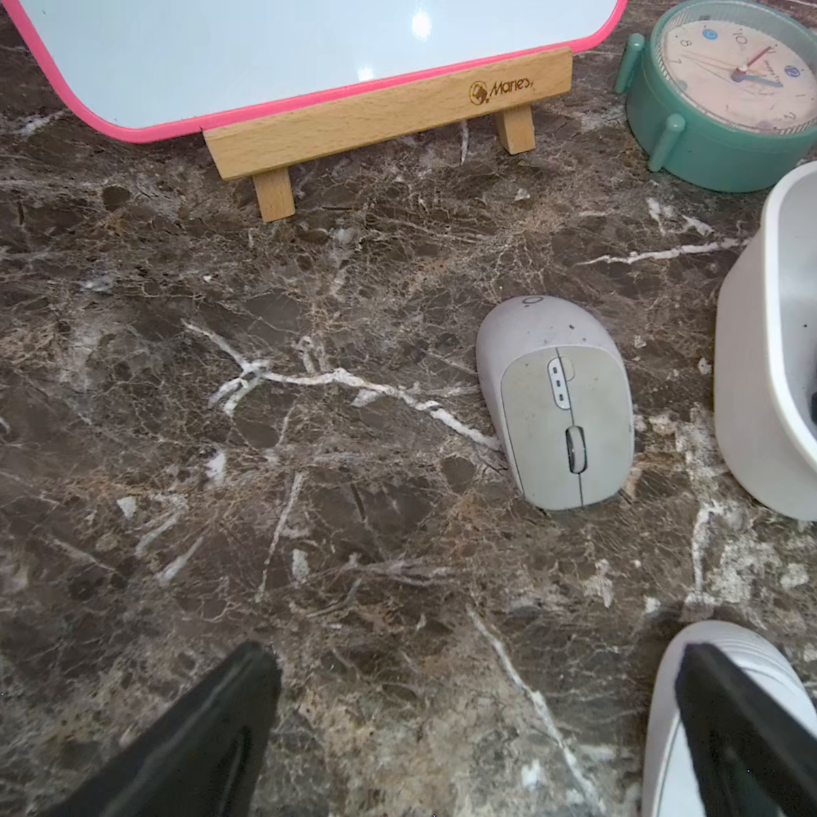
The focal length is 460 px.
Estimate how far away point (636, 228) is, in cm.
28.1
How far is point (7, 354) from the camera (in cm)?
22.6
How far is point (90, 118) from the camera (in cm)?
20.4
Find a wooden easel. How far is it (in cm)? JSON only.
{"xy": [257, 148], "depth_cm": 21.5}
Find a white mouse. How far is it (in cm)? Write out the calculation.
Location: (553, 376)
Opposite edges: (525, 296), (594, 502)
Apparent span = √((594 - 525)² + (502 - 296)²) = 217 px
Real span ≈ 9.7 cm
Distance from the camera = focal length × real span / apparent span = 460 × 9.7 / 217 = 20.6 cm
